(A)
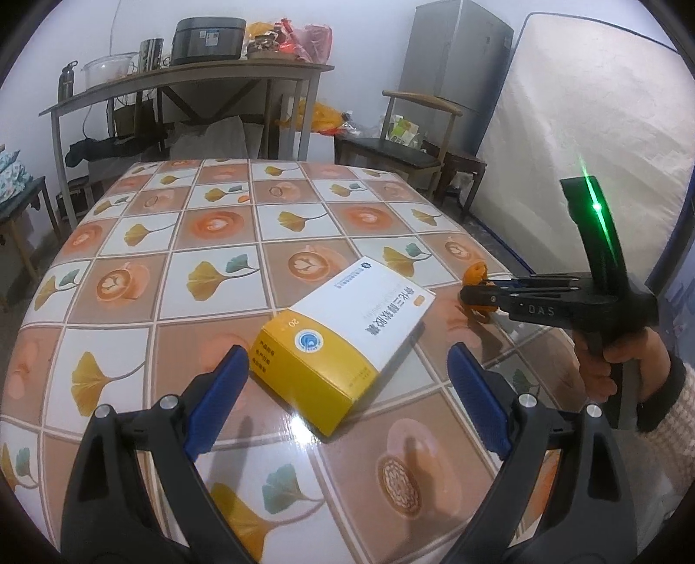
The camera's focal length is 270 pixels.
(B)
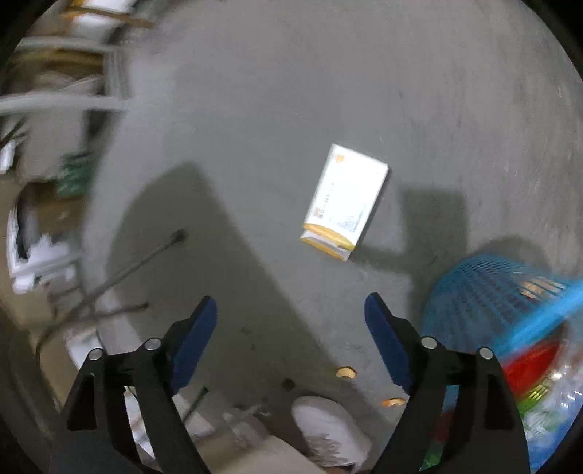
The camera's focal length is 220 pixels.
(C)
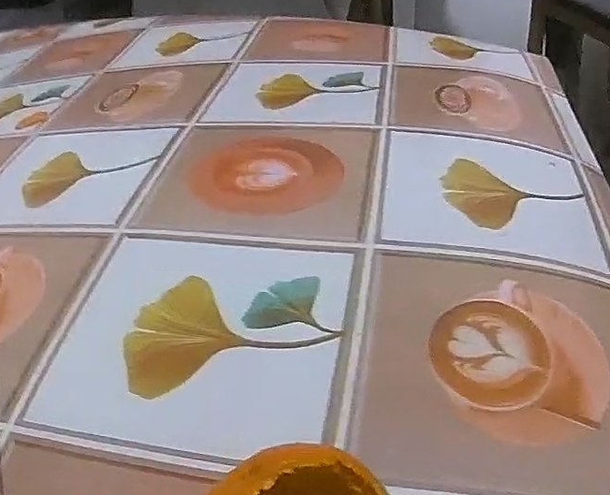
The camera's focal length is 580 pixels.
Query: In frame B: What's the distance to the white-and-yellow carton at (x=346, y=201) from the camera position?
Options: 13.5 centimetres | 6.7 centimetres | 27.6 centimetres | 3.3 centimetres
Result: 27.6 centimetres
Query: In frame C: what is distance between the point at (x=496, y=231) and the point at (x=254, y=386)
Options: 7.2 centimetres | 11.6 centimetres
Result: 11.6 centimetres
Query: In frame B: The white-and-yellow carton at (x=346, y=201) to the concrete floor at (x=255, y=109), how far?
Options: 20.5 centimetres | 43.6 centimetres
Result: 20.5 centimetres
